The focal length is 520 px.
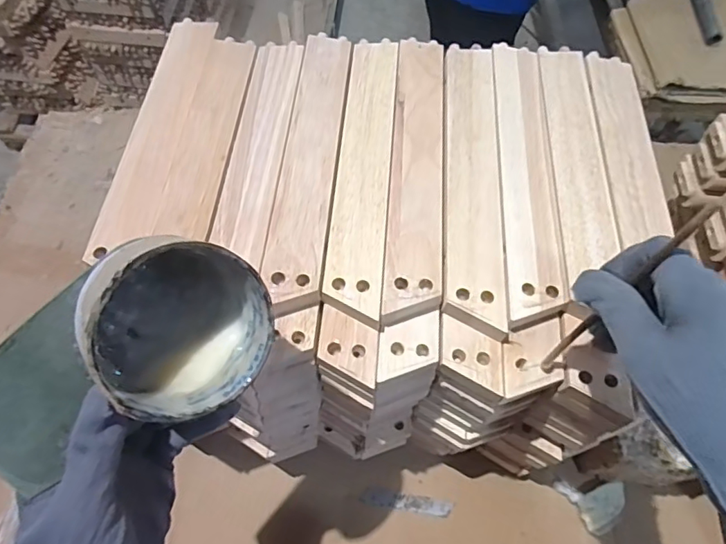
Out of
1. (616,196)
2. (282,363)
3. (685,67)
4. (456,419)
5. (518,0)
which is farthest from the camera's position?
(518,0)

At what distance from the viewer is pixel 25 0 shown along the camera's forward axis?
1564mm

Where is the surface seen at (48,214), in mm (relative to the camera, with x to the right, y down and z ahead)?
(-478, -88, 782)

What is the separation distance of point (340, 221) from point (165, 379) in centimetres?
18.8

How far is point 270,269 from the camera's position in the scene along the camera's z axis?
385 millimetres

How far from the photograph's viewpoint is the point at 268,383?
1.300 feet

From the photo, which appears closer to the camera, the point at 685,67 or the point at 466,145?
the point at 466,145

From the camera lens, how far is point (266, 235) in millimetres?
397

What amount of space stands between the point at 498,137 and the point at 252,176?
216 mm

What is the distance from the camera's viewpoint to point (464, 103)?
47.1cm

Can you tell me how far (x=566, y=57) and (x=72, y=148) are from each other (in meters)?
0.75

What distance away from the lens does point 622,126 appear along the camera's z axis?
0.46 meters

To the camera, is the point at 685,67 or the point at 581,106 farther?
the point at 685,67

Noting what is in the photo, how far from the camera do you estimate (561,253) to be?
39.7cm

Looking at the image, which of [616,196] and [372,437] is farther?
[372,437]

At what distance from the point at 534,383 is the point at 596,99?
11.10 inches

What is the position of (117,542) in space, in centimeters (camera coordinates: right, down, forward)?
(-11.4, 12.5, 24.5)

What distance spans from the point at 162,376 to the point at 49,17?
6.049 feet

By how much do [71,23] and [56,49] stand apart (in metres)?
0.26

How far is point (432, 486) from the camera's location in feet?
1.96

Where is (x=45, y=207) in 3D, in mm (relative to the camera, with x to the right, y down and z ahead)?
(-483, -98, 782)

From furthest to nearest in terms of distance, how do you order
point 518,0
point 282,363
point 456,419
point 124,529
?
1. point 518,0
2. point 456,419
3. point 282,363
4. point 124,529

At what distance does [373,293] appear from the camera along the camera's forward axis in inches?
14.85
